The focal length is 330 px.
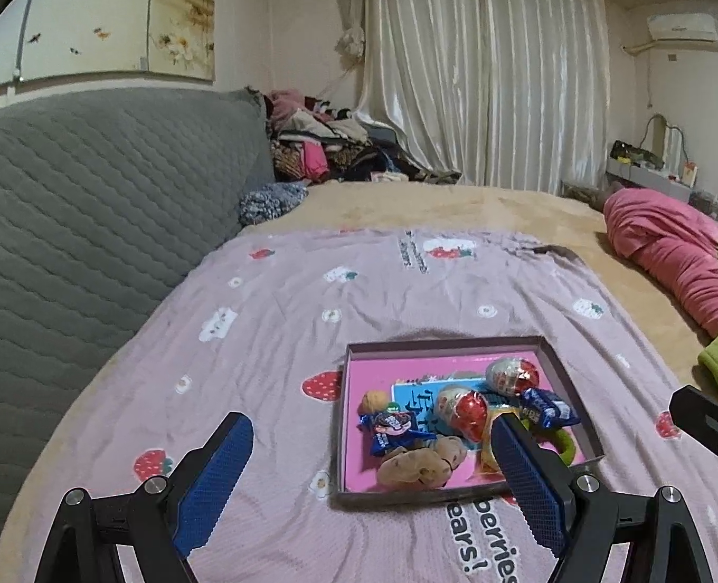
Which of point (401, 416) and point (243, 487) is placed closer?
point (243, 487)

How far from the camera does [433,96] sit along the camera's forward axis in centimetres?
217.3

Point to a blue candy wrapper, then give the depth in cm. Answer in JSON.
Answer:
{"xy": [388, 429], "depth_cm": 32.4}

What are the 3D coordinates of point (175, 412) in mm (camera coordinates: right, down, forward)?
(-257, 160, 377)

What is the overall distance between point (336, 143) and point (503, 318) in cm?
160.5

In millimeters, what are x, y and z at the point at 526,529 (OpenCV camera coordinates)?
(167, 233, 228)

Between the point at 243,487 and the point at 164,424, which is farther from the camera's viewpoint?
the point at 164,424

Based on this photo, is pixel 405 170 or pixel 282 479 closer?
pixel 282 479

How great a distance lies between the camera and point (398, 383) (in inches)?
16.94

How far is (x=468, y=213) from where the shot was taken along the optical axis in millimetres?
1097

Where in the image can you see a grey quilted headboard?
[79,229]

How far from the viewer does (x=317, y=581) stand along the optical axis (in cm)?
20.3

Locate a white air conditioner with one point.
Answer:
(684,26)

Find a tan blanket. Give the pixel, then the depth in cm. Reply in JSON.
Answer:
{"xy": [460, 208], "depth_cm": 117.1}

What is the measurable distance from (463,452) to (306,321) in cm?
35.2

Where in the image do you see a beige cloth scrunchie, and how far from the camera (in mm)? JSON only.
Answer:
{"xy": [420, 464], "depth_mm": 255}

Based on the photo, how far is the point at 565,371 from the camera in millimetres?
380

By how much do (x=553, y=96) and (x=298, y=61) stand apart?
212.6 cm

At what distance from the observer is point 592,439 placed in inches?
11.35

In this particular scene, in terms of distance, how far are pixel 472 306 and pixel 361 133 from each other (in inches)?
67.02

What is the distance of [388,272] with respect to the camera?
27.19 inches

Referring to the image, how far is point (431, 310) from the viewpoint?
55.9cm

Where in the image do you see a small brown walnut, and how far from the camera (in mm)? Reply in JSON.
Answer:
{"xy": [374, 401], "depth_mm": 374}
